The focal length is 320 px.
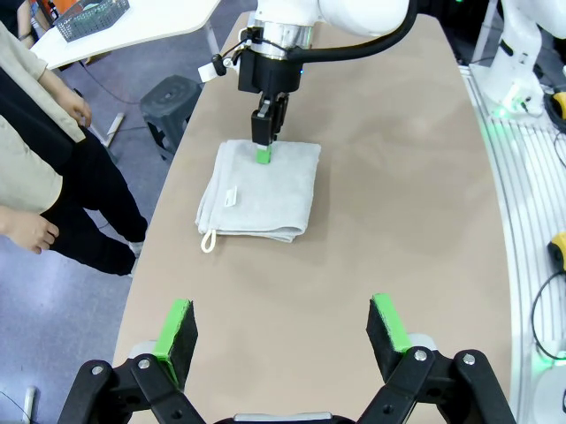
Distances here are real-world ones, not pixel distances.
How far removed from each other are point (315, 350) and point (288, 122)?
0.408 m

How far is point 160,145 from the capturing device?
168.4 cm

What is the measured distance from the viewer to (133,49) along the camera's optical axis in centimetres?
251.4

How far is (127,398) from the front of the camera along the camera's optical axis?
0.280 feet

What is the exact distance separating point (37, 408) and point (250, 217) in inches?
71.46

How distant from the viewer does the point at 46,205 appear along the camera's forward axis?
0.670 metres

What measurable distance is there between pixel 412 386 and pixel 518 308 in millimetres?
618

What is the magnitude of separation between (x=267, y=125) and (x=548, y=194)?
70.2 centimetres

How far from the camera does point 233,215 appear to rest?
0.494 metres

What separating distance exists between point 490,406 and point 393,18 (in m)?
0.378

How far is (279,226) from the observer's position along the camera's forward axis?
47.0cm

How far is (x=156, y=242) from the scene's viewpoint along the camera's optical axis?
1.677ft

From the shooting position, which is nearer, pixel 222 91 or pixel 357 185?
pixel 357 185

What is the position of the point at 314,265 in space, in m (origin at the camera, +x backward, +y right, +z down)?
(-0.459, 0.047, 0.068)

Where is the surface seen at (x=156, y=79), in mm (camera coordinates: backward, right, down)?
(-2197, -967, -1082)

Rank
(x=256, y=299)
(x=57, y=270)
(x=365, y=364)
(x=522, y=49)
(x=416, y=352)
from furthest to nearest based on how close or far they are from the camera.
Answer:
(x=57, y=270), (x=522, y=49), (x=256, y=299), (x=365, y=364), (x=416, y=352)

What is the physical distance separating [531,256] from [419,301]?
1.209 ft

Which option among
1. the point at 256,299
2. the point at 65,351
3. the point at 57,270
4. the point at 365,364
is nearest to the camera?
the point at 365,364

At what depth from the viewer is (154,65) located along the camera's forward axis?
7.536ft

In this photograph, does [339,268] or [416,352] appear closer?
[416,352]

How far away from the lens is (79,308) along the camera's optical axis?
142.2cm

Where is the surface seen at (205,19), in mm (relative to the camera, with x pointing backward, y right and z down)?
(-893, -250, -653)
